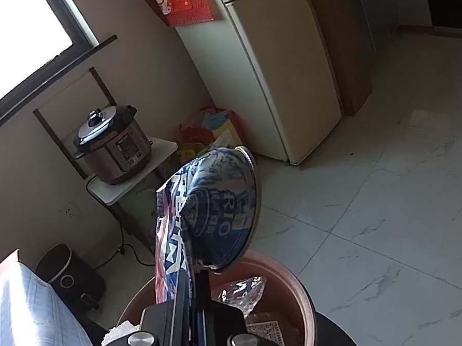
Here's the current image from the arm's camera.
- Which half of the frame is the better place to drop a tool that must not touch the pressure cooker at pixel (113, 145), left or right? Answer in JSON.
- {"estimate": "right"}
- Suppose a robot drags the pressure cooker a little to the right. Relative to the image, is that away from the centre or toward the centre? Answer in JSON.
- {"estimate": "toward the centre"}
